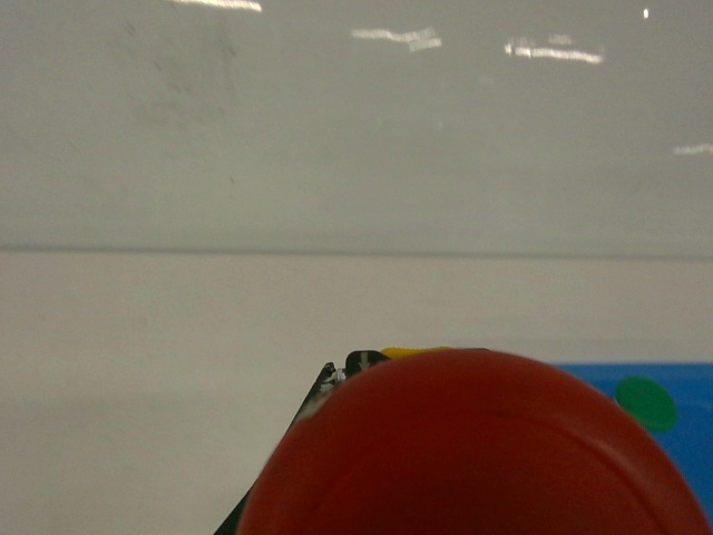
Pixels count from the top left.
In the real scene, the spot at <400, 227> and the spot at <575, 443> are separated by 41.2 centimetres, point to point.
In the real scene, the spot at <207, 502> and the spot at <119, 133> are separated by 30.6 centimetres, point to point.
In the real scene, the spot at <518, 455> and the spot at <104, 39> are separated by 41.2 centimetres, point to point.
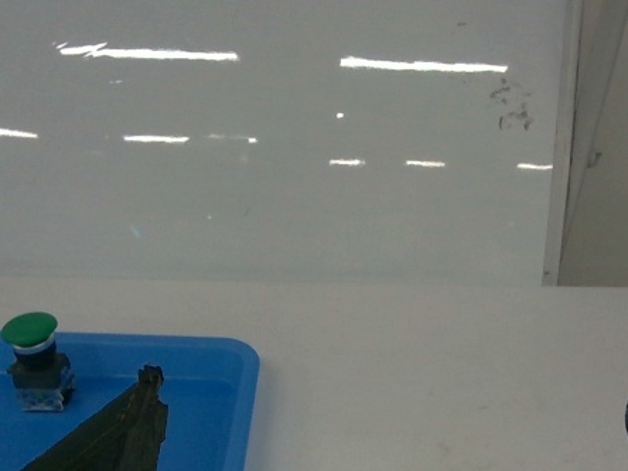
In the real scene, the spot at <243, 185> and the spot at <576, 350> are separated by 39.5 centimetres, point to point.
In the real scene, the spot at <208, 205> and the spot at <313, 296> are separated by 15.8 centimetres, point to point.
In the real scene, the spot at <228, 446> and the spot at <222, 391> are separated by 8.9 centimetres, point to point.
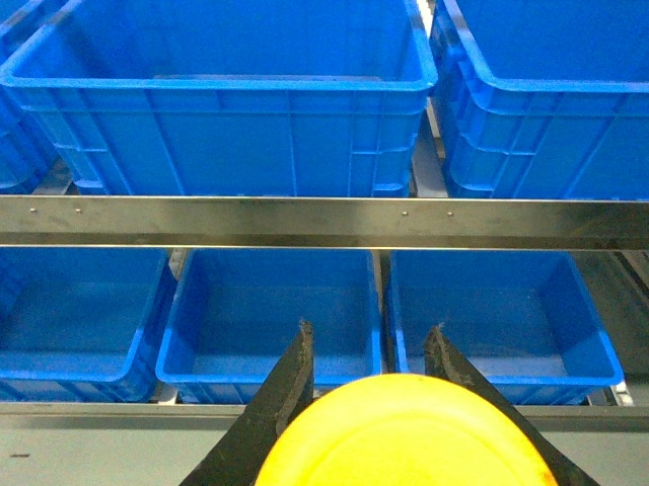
In the real scene, the spot at <91, 76> and the spot at <90, 396> are separated by 62.1 centimetres, point to point.
In the real scene, the spot at <144, 206> and the spot at <135, 23> are separated by 32.8 centimetres, point to point.
In the real scene, the spot at <151, 97> and the spot at <513, 208> are separated by 40.5 centimetres, point to point.
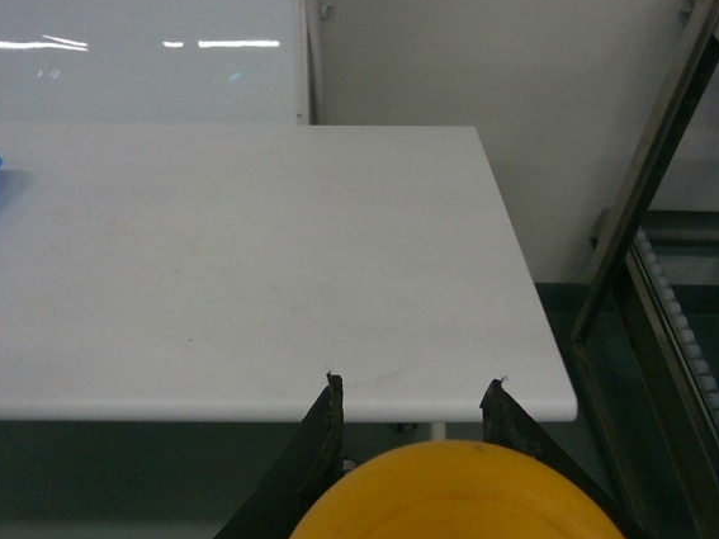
In the real scene, the spot at <501, 240> and the spot at <641, 293> are separated by 68.1 centimetres, point to point.
In the real scene, the spot at <310, 387> and the spot at <639, 357> are separated by 90.9 centimetres, point to point.
In the real scene, the spot at <677, 58> and the spot at <76, 326> are separated by 98.2 centimetres, point to point.
